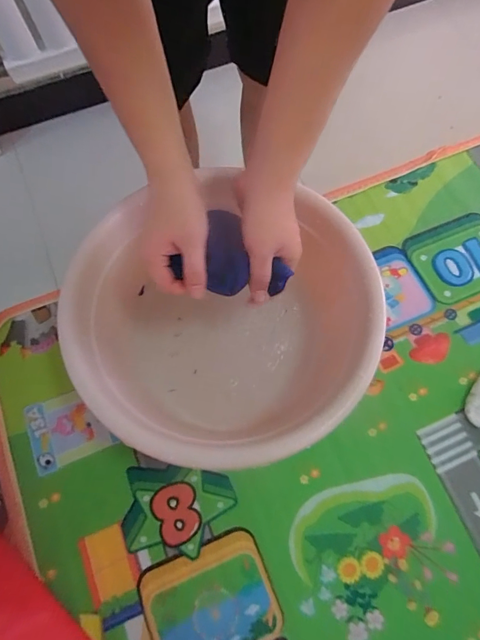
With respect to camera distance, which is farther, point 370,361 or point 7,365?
point 7,365

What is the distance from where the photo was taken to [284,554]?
462mm

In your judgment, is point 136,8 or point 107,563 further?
point 107,563

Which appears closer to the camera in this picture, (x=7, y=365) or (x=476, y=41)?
(x=7, y=365)

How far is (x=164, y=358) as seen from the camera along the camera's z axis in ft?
1.739

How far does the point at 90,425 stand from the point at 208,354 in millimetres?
184

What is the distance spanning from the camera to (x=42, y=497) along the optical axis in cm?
47.9

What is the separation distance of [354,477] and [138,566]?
28.9cm

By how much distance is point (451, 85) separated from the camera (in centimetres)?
177.9

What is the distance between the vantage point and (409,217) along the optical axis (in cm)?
62.0

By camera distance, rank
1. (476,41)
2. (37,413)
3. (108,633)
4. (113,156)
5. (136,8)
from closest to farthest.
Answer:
(136,8) → (108,633) → (37,413) → (113,156) → (476,41)

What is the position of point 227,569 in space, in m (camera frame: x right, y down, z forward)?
(-0.015, 0.298, 0.453)

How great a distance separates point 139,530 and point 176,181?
1.354 feet

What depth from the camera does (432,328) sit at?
55.7cm

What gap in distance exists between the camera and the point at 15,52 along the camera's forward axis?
0.950 m

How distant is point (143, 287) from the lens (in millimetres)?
552

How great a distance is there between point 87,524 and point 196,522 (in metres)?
0.135

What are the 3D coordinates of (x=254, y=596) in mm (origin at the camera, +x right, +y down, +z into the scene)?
(17, 325, 445)

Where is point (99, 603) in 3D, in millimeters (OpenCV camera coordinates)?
(-165, 332, 444)

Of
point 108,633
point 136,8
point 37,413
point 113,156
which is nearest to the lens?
point 136,8

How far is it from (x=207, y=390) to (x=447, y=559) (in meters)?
0.362

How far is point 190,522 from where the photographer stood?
47.4 centimetres

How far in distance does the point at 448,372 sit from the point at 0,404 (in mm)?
616
